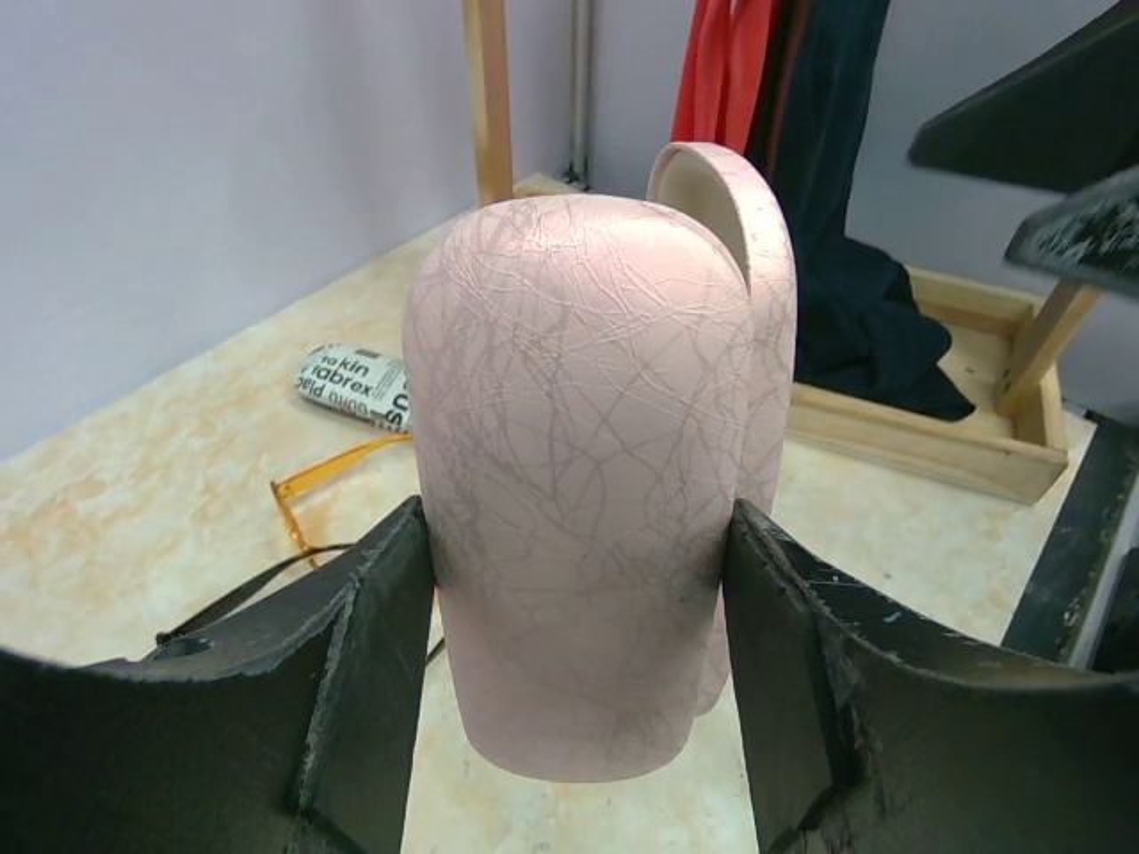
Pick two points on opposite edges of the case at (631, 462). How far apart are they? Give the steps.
True size: about 7.1 cm
Edges: (422, 487), (781, 445)
Size in pixels = sqrt((781 - 422)^2 + (487 - 445)^2) = 361 px
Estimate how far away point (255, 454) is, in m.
0.588
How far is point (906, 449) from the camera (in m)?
0.584
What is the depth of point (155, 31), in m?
0.521
